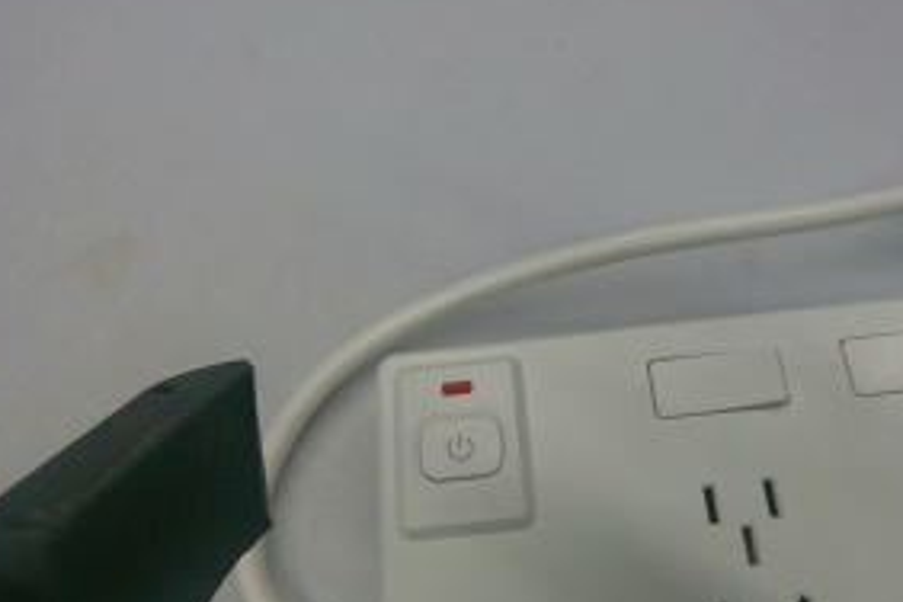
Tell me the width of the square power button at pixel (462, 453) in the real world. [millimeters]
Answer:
Close to 27 mm.
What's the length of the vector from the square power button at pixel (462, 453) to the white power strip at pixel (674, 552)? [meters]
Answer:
~0.049 m
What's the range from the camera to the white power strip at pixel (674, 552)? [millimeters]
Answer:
Looks like 144 mm.
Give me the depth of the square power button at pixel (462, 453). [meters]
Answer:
That's 0.152 m.
